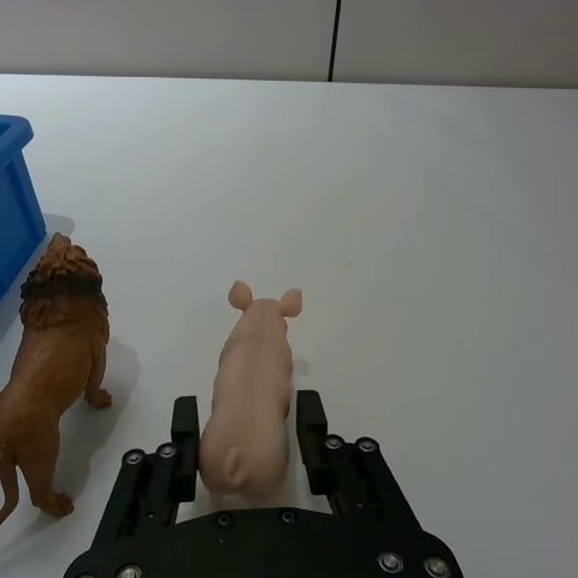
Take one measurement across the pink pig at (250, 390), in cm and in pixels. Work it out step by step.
Physical size ~ 2.8 cm
Edges: (213, 385), (290, 397)
Apparent size = sqrt((290 - 213)**2 + (397 - 385)**2) = 78 px
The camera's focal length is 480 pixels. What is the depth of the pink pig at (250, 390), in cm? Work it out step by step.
Distance from the camera = focal length * physical size / apparent size = 480 * 2.8 / 78 = 17.2 cm
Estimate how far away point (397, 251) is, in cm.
29.2
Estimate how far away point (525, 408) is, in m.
0.210
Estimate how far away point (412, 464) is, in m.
0.192
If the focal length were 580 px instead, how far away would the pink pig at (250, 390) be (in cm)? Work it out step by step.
Distance from the camera = focal length * physical size / apparent size = 580 * 2.8 / 78 = 20.8 cm
